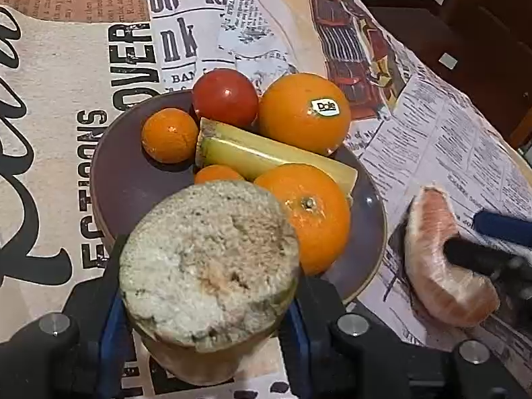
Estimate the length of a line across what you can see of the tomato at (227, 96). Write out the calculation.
Actual size ≈ 4.7 cm
Endpoints: (193, 87), (258, 104)
Apparent size = √((258 - 193)² + (104 - 87)²) = 67 px
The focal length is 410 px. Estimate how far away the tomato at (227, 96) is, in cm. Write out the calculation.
Distance = focal length × actual size / apparent size = 410 × 4.7 / 67 = 28.8 cm
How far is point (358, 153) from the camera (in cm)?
31.8
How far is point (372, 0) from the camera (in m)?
1.854
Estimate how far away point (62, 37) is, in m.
0.362
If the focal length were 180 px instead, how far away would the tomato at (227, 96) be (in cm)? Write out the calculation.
Distance = focal length × actual size / apparent size = 180 × 4.7 / 67 = 12.6 cm
